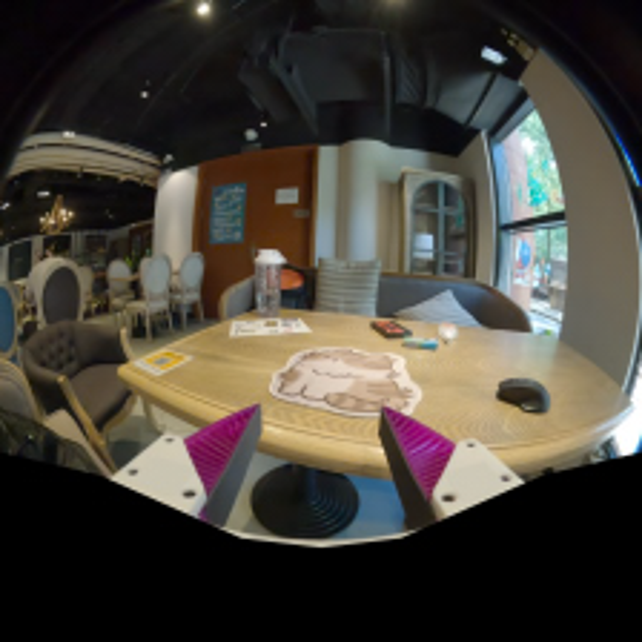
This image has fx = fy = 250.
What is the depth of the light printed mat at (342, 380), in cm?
42.9
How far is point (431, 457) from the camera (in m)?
0.091
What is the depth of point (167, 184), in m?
3.205
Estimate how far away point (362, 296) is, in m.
1.644
